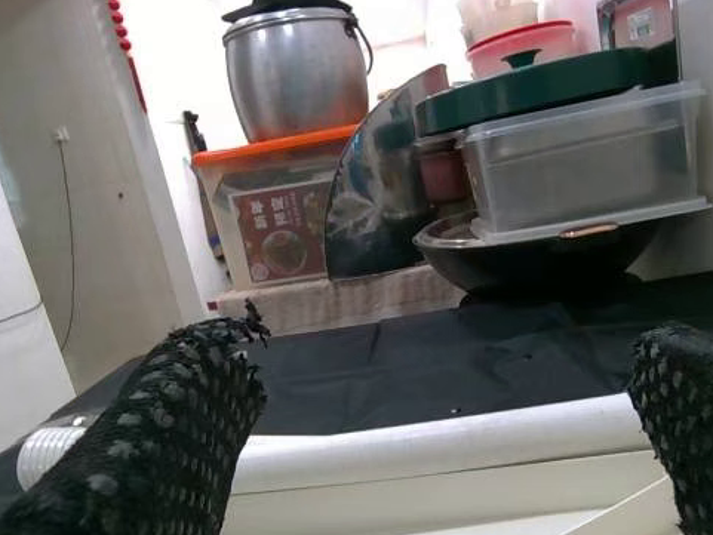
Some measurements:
<question>How far back from the surface at (355, 534) is the surface at (617, 25) along the optical axis? Tell me briefly.</question>
<answer>Around 0.542 m, I think.</answer>
<question>Estimate the distance between the camera and the surface at (666, 135). Tell me briefly.</question>
<answer>It's roughly 0.659 m from the lens.</answer>
<question>What's the range from the camera to the surface at (276, 143)? Tell me briefly.</question>
<answer>Around 1.118 m.</answer>
<question>Estimate the distance between the camera and the surface at (524, 9). Tell me briefly.</question>
<answer>The surface at (524, 9) sits about 1.292 m away.</answer>
<question>Which sits further from the lens, the surface at (383, 234) or the surface at (390, 365)? Tell me briefly.</question>
<answer>The surface at (383, 234) is deeper.</answer>
